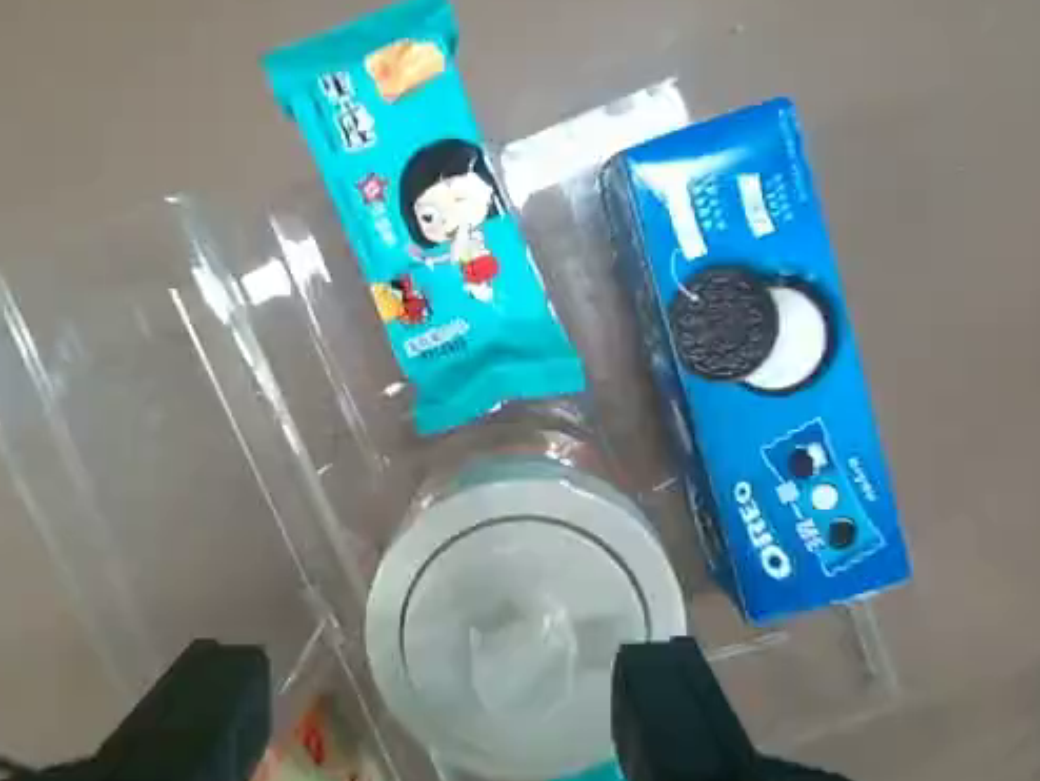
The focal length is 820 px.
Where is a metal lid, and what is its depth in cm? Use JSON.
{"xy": [525, 611], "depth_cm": 19.5}
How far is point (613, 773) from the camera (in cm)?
25.1
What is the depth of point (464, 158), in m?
0.231
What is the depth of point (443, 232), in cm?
23.3
